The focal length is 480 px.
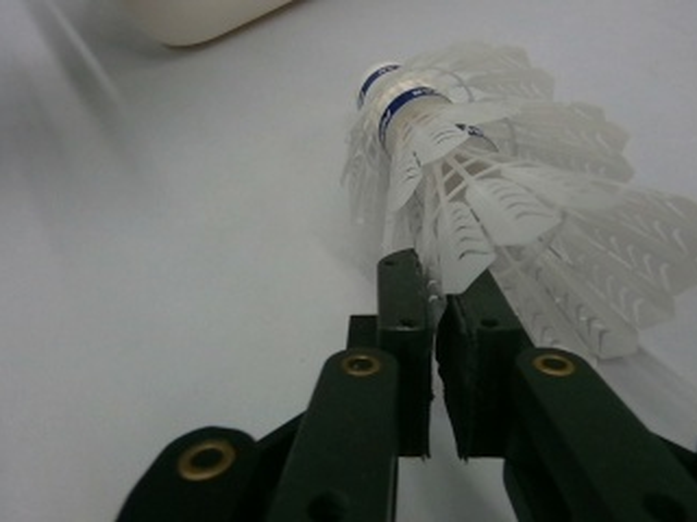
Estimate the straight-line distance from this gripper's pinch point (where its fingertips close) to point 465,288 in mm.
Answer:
29

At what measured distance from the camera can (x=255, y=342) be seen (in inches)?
5.52

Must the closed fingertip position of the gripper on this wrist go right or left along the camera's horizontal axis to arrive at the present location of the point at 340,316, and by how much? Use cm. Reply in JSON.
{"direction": "left", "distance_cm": 2.0}

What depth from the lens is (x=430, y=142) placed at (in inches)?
3.84

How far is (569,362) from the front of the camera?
0.067 meters

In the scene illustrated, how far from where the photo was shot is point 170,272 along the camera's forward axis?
0.164 meters

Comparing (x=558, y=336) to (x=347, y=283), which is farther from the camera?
(x=347, y=283)

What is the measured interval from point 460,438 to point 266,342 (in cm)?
7.5

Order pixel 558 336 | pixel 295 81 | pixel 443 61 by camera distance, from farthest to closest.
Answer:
pixel 295 81
pixel 443 61
pixel 558 336

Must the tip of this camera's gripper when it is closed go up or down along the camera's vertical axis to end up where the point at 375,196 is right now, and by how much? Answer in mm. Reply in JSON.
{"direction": "up", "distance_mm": 26}

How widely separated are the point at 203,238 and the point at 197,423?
67mm

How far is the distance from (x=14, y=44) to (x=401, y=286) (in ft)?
1.101

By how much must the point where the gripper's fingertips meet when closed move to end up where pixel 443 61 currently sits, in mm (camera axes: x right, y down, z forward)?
(9, -63, 21)

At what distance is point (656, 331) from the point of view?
0.105 meters

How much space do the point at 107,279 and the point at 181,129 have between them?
8.0 centimetres

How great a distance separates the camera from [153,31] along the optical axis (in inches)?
9.81

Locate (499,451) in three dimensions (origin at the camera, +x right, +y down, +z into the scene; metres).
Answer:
(0.025, 0.031, 0.075)

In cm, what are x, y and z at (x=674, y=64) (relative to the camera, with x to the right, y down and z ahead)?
(12.9, -7.8, 17.7)

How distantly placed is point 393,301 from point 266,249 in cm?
8.8

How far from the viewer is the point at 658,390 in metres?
0.108

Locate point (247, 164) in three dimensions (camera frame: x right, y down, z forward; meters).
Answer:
(-0.040, -0.038, 0.191)

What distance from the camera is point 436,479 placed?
0.107 meters

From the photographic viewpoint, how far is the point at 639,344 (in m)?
0.103

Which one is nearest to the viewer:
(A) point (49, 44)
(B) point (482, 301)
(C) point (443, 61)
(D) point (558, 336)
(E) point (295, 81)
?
(B) point (482, 301)

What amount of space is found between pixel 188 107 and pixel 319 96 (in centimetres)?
6.3

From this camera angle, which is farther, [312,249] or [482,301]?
[312,249]

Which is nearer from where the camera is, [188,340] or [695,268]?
[695,268]
